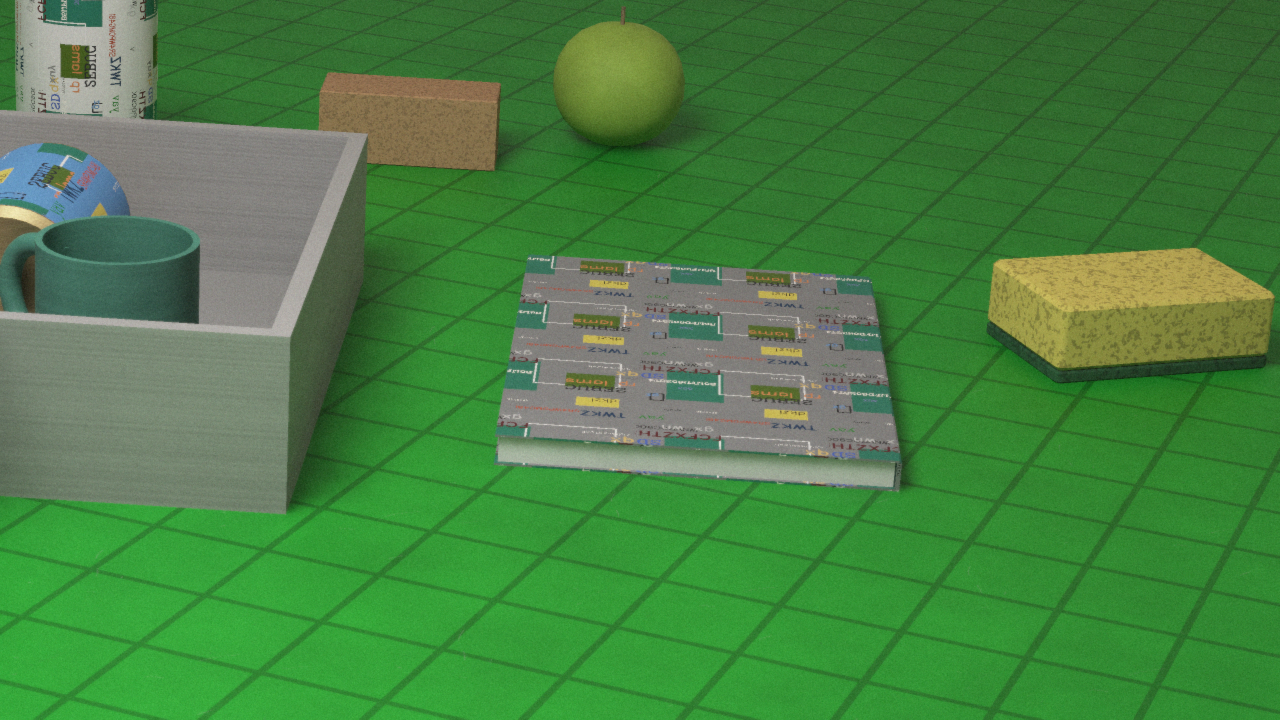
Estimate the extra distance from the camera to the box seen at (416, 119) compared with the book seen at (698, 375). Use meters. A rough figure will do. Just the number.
0.3
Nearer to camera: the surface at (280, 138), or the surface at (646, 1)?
surface at (280, 138)
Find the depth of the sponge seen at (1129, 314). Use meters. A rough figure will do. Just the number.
1.4
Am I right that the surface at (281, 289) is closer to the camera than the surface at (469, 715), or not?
nope
